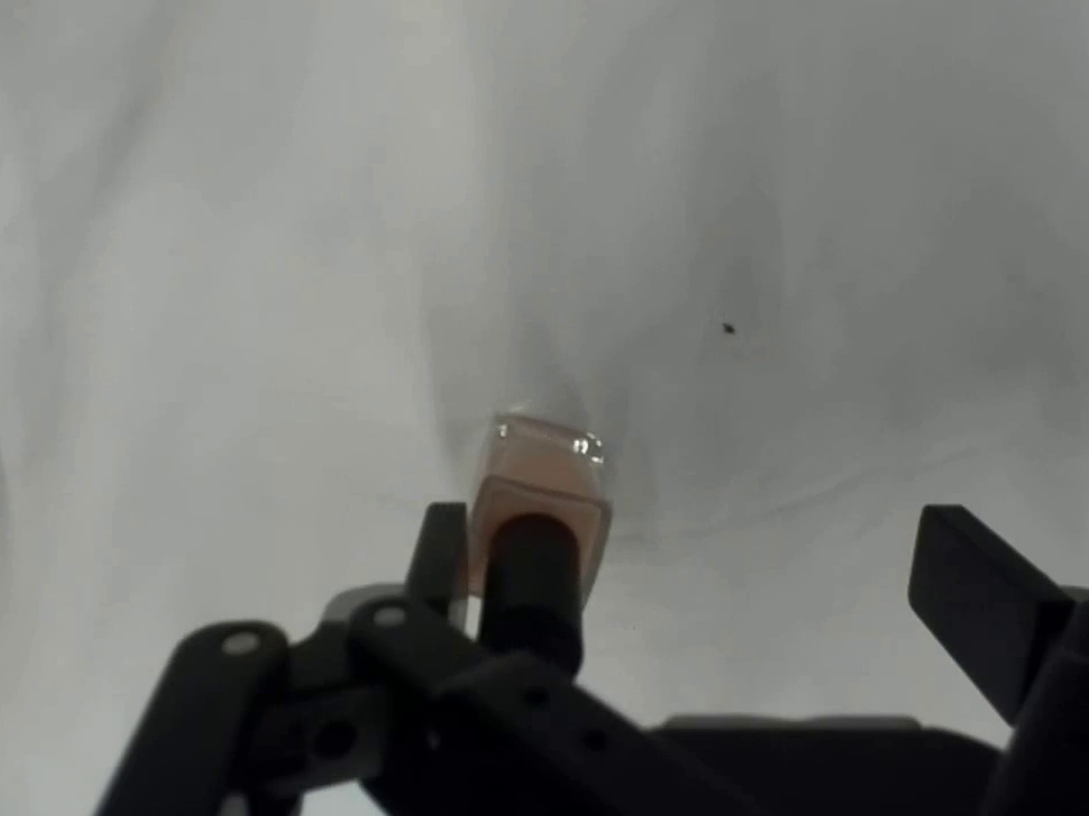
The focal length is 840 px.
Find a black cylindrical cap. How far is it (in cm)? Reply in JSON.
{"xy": [534, 595], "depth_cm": 13.6}
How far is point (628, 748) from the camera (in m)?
0.083
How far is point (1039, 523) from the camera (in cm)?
21.1
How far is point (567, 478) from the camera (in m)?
0.168
